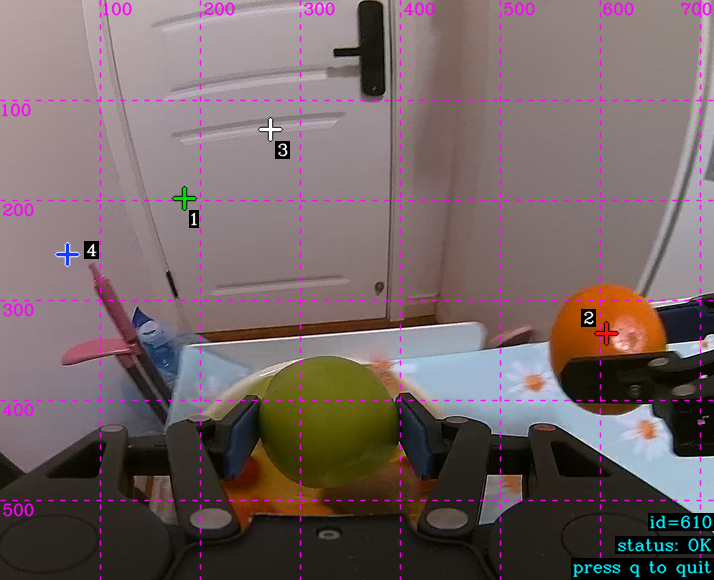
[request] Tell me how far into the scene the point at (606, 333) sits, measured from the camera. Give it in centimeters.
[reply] Estimated at 13.9cm.
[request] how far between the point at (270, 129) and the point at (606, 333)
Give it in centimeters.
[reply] Straight line: 107.0cm.
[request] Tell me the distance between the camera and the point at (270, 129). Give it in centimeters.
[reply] The camera is 104.1cm from the point at (270, 129).
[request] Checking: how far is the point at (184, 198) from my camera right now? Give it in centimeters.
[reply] The point at (184, 198) sits about 112.4cm away.
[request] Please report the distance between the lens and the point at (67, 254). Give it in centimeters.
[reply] It's about 76.4cm away.
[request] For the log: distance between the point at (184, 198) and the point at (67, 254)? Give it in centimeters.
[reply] That's roughly 43.6cm.
